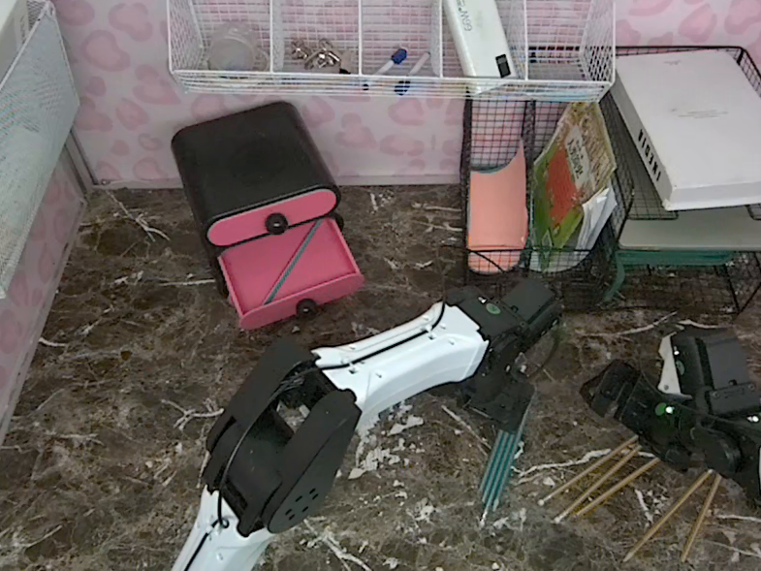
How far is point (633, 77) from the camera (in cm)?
102.7
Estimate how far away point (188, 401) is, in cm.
97.6
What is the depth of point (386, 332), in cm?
63.5
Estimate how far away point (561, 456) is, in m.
0.926
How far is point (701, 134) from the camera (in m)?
0.943
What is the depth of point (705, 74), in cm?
103.5
